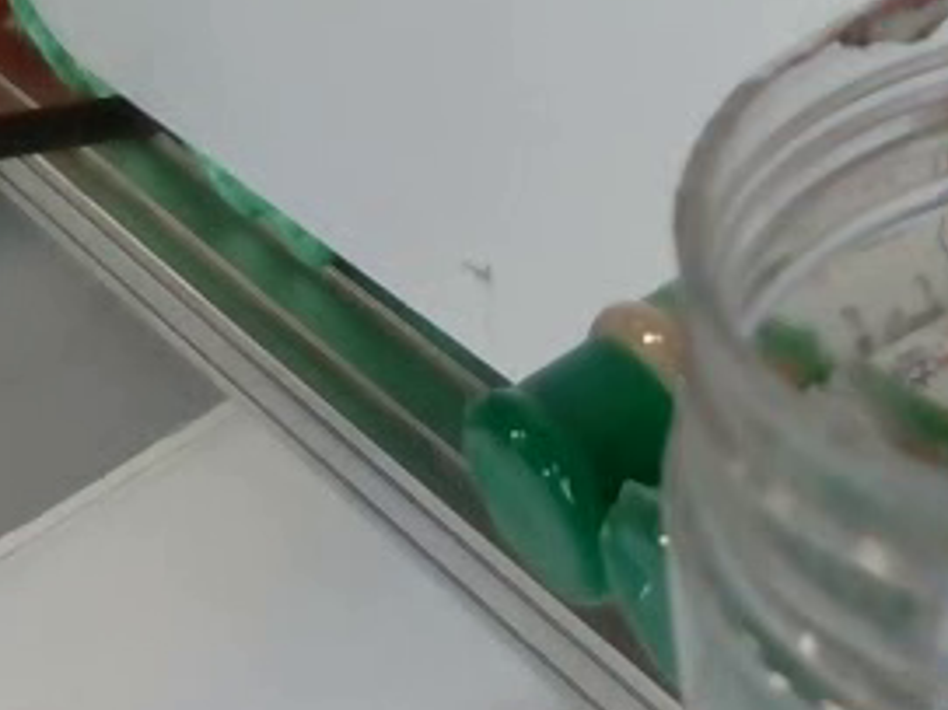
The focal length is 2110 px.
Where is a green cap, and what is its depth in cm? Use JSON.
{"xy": [561, 438], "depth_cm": 31.2}
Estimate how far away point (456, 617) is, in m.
0.82
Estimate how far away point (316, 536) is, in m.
0.88
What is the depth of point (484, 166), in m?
0.53
